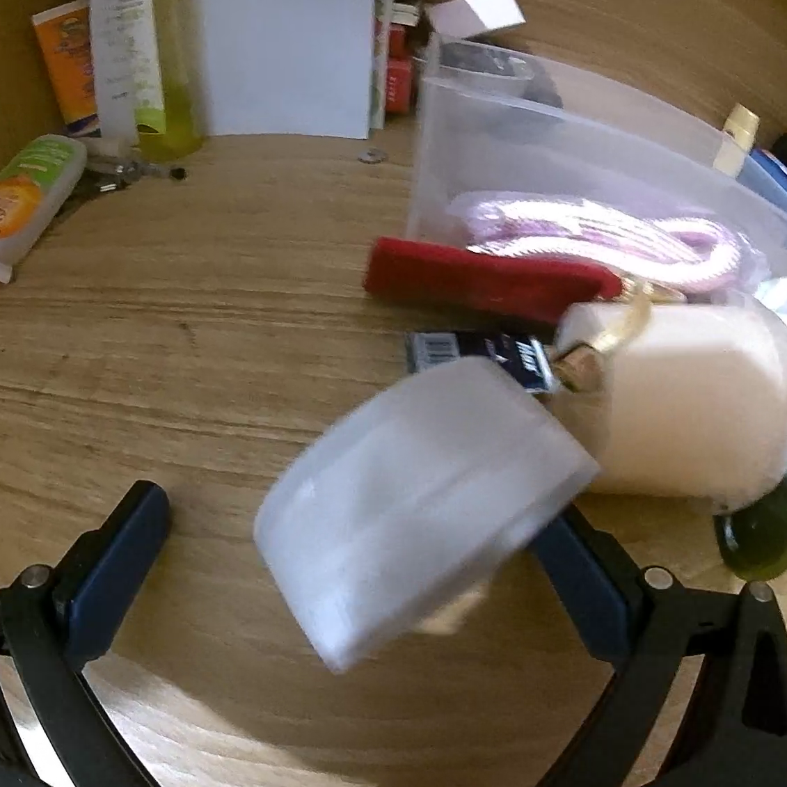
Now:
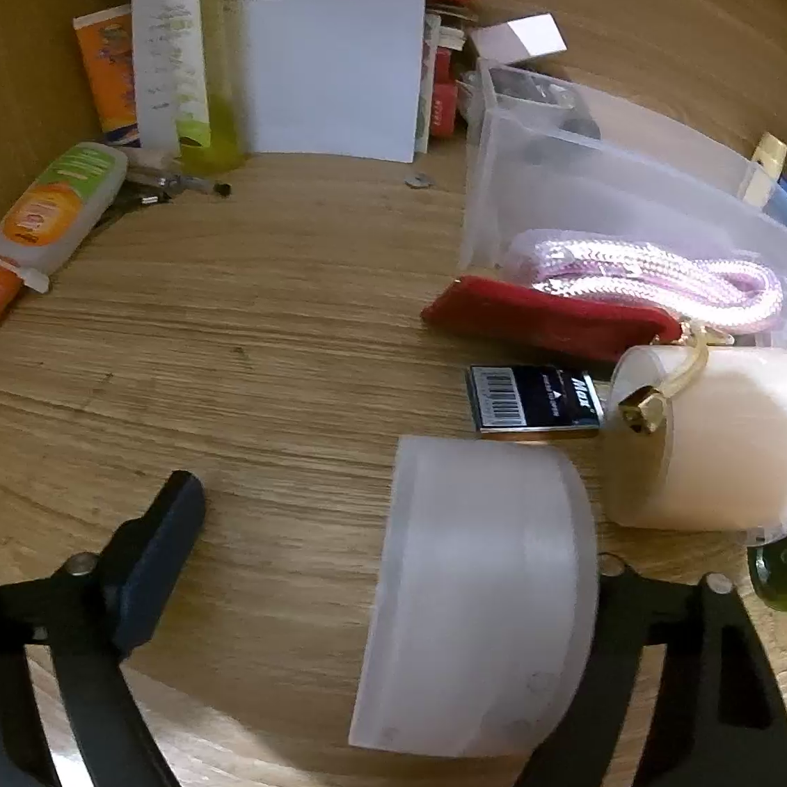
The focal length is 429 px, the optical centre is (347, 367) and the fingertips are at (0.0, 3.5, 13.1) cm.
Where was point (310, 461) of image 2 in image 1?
[251, 430]
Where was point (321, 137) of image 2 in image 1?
[276, 117]
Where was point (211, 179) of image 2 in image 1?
[168, 164]
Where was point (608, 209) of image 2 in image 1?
[558, 173]
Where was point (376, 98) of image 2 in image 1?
[328, 76]
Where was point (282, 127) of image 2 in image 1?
[237, 109]
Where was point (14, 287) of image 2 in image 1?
out of view
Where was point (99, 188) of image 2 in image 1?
[59, 178]
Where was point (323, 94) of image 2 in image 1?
[276, 75]
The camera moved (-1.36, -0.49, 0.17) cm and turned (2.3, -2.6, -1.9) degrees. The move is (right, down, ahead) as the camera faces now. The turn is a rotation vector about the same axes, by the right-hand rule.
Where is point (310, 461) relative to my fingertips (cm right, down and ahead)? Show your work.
Match in image 1: (251, 430)
Lens distortion: small
With the camera's turn undone = (251, 430) rotated by (-2.3, 2.6, 1.9) degrees = (268, 444)
Shift in x = 268 − 310 = -42 px
Pixels from centre = 268 − 347 = -79 px
Depth = (focal length × move right − pixels from centre × move ahead) ÷ shift = (429 × (-1.36) − (-79) × 0.17) ÷ (-42) = (-583.44 − (-13.43)) ÷ (-42) = -570.01 ÷ (-42) = 13.6 cm
Right of the camera = (x − centre x) × depth ÷ focal length = (310 − 347) × 13.6 ÷ 429 = -1.2 cm
Down from the camera = (y − centre y) × depth ÷ focal length = (461 − 367) × 13.6 ÷ 429 = 3.0 cm
Offset = (right, down, depth) − fingertips = (-1.2, 3.0, 13.6) − (0.0, 3.5, 13.1) = (-1.2, -0.5, 0.5) cm
Between the fingers? maybe
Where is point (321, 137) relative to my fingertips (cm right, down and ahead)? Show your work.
Match in image 1: (276, 117)
Lens distortion: too large to triangulate
Depth ≈ 27.2 cm
Right of the camera ≈ -1.9 cm
Down from the camera ≈ -16.2 cm
Offset = (right, down, depth) − fingertips = (-1.9, -16.2, 27.2) − (0.0, 3.5, 13.1) = (-1.9, -19.7, 14.1) cm
Between the fingers? no
